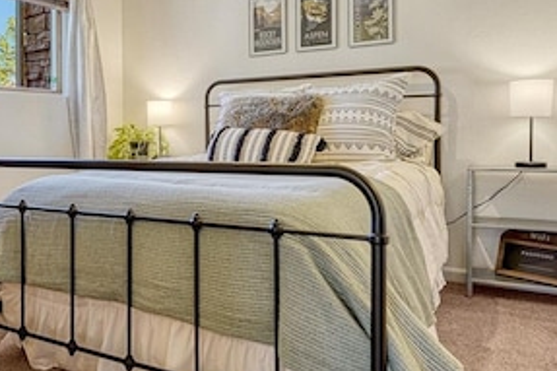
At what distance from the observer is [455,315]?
296 centimetres

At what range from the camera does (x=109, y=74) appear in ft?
13.5

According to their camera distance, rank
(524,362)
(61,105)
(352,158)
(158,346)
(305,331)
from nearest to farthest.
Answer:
(305,331)
(158,346)
(524,362)
(352,158)
(61,105)

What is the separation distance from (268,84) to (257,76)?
110mm

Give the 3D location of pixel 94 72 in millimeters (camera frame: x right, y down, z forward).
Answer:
(-1381, -837, 3717)

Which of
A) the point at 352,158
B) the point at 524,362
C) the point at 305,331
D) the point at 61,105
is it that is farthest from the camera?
the point at 61,105

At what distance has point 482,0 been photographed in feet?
10.9

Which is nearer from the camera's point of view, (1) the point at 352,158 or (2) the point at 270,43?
(1) the point at 352,158

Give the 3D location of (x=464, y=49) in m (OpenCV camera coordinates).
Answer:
(1.07, -0.84, 3.39)

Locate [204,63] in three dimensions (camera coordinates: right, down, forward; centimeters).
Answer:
(-59, -95, 400)

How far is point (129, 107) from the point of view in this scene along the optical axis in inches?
168

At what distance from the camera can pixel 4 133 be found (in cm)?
313

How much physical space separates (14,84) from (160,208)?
228 cm

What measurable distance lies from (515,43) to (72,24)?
9.32 feet

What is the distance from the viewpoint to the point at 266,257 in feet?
5.09

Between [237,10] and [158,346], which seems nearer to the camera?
[158,346]

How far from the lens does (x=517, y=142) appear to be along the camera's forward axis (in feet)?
11.0

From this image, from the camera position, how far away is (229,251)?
5.22ft

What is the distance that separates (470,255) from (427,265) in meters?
0.92

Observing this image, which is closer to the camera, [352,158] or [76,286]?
[76,286]

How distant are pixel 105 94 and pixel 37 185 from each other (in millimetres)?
2111

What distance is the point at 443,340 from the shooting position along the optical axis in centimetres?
264

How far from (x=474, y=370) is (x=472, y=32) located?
6.41 ft
